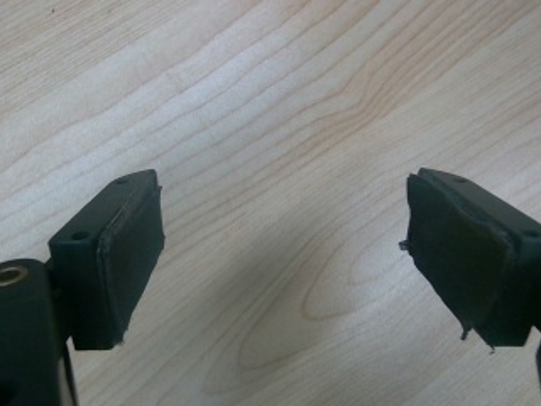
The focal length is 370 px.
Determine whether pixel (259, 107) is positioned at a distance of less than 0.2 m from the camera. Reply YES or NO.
YES
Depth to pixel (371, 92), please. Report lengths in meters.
0.155
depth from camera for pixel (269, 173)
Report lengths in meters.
0.147
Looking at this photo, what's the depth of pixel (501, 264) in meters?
0.072
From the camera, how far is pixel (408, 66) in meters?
0.158
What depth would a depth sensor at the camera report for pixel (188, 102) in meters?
0.150
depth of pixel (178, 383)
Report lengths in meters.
0.132
